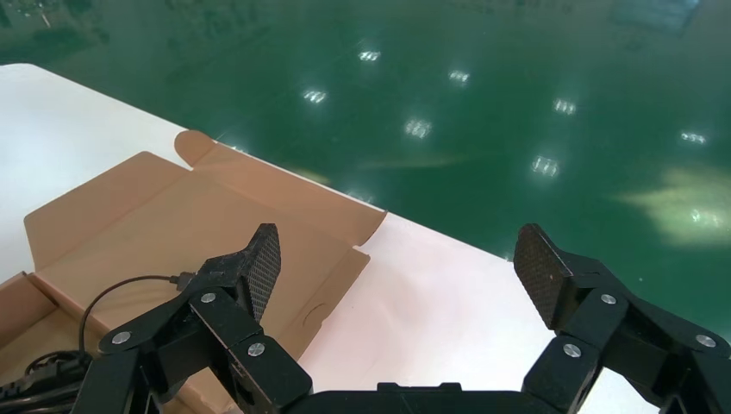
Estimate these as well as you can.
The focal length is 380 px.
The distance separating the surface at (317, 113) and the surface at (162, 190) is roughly 1.4 m.
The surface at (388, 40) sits 2.2 m from the camera.
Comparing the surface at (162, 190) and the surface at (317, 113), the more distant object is the surface at (317, 113).
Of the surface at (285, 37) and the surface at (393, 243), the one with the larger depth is the surface at (285, 37).
